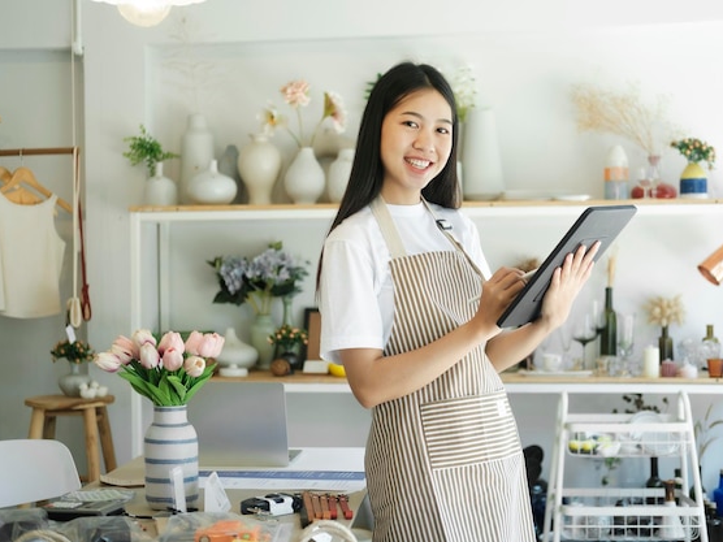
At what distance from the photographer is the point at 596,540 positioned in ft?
12.6

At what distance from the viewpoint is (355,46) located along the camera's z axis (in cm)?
467

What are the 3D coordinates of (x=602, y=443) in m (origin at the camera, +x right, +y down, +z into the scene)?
(0.85, 0.61, 3.73)

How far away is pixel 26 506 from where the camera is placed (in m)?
3.64

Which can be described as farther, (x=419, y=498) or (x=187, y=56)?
(x=187, y=56)

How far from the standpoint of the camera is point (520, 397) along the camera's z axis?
15.6 ft

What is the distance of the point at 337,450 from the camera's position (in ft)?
9.96

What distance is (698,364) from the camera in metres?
4.42

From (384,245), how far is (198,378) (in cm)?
63

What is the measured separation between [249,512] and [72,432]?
2.97m

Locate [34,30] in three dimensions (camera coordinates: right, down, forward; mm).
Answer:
(-1478, -1087, 4785)

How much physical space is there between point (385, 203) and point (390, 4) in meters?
2.58

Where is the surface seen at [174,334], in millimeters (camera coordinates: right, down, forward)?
(-419, 143, 2379)

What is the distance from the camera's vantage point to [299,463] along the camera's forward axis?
2.85m

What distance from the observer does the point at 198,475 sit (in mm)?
2484

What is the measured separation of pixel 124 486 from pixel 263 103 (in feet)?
8.45

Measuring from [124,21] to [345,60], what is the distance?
0.99 metres

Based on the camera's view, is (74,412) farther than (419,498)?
Yes

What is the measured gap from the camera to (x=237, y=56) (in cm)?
479

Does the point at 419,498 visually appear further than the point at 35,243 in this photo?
No

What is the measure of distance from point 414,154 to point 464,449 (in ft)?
1.88
